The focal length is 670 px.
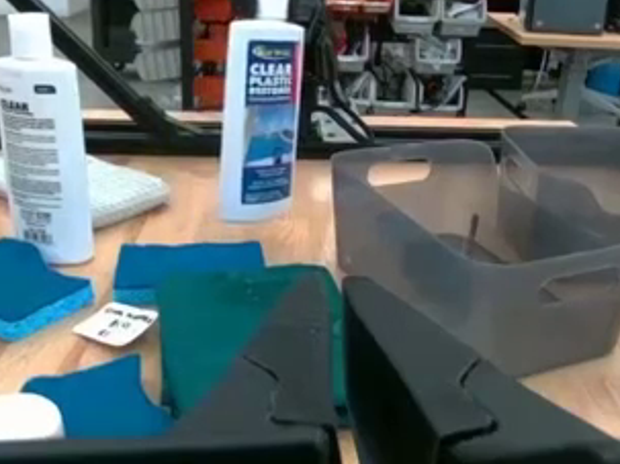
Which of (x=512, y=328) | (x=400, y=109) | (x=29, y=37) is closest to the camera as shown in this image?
(x=512, y=328)

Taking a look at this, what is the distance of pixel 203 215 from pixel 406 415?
0.51 m

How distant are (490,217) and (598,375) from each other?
0.583 feet

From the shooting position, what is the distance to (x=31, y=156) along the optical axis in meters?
0.45

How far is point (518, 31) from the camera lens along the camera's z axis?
215.9 cm

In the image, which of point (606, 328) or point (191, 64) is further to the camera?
point (191, 64)

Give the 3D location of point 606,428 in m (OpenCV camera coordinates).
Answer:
(0.152, 0.101, 0.353)

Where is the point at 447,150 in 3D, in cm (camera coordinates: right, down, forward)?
(11.0, -6.7, 53.5)

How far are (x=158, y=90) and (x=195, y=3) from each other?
0.46 meters

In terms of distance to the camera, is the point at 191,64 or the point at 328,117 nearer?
the point at 328,117

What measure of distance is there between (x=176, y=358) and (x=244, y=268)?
0.420 feet

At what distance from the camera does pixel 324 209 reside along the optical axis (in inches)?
23.43

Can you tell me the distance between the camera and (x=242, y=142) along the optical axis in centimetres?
48.7

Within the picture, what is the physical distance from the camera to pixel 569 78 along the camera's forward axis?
251.5 centimetres

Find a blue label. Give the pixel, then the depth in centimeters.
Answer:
(260,115), 48.8 centimeters

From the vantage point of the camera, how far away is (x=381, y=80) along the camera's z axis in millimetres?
2304

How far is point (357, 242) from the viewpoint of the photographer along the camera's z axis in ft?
1.53

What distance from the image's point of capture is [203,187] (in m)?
0.64
